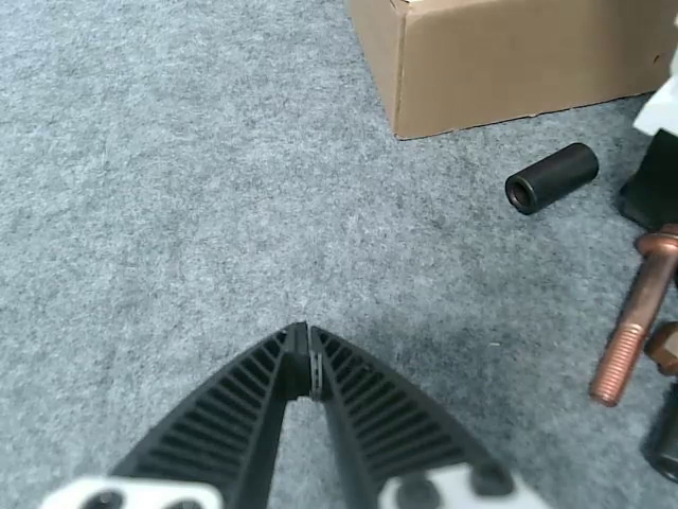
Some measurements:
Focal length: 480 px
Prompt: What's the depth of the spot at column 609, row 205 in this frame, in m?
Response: 0.206 metres, roughly.

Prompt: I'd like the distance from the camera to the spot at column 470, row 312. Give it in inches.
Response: Its depth is about 7.3 inches.

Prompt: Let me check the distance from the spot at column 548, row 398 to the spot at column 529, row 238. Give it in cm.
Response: Approximately 6.5 centimetres.

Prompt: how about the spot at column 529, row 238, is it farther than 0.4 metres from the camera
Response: nope

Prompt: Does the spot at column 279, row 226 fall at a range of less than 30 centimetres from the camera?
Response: yep

